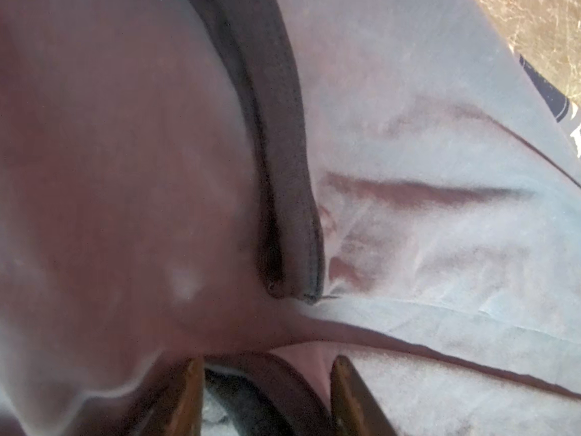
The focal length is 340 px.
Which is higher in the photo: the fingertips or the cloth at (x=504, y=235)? The cloth at (x=504, y=235).
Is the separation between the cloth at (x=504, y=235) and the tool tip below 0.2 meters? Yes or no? Yes.
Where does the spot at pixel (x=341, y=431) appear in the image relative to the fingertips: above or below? Below.
